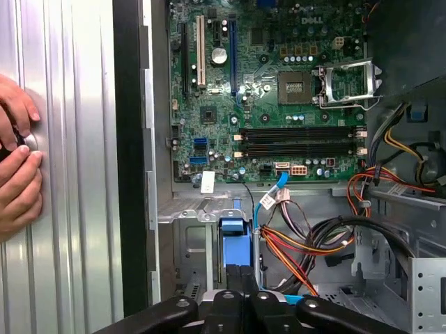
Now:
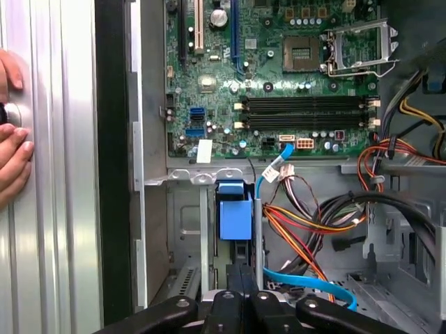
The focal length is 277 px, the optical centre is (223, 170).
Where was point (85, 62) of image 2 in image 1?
[96, 94]
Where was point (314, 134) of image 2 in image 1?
[307, 162]
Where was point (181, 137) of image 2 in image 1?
[186, 165]
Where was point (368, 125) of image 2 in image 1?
[356, 153]
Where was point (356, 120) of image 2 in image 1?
[345, 148]
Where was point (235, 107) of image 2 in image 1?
[235, 138]
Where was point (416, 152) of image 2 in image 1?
[398, 180]
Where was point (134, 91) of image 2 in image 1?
[149, 144]
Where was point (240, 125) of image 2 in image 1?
[240, 155]
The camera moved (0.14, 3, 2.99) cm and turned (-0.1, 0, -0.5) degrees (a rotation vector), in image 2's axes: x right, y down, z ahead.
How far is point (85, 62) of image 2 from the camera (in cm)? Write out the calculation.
Match in image 1: (96, 94)
Lens distortion: small
Corrected for the turn = (96, 94) rotated by (0.1, 0, 0.5) degrees = (97, 92)
Disparity in y = 92 − 62 = 30 px
Pixels from centre = 92 − 170 = -78 px
Depth = (focal length × move down − pixels from centre × move ahead) / disparity = (277 × 3 − (-78) × 2.99) / 30 = (831 − (-233.22)) / 30 = 1064.22 / 30 = 35.5 cm
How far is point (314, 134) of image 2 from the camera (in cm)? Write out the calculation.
Match in image 1: (307, 162)
Lens distortion: small
Corrected for the turn = (307, 162) rotated by (0.1, 0, 0.5) degrees = (307, 162)
Disparity in y = 162 − 134 = 28 px
Pixels from centre = 162 − 170 = -8 px
Depth = (focal length × move down − pixels from centre × move ahead) / disparity = (277 × 3 − (-8) × 2.99) / 28 = (831 − (-23.92)) / 28 = 854.92 / 28 = 30.5 cm
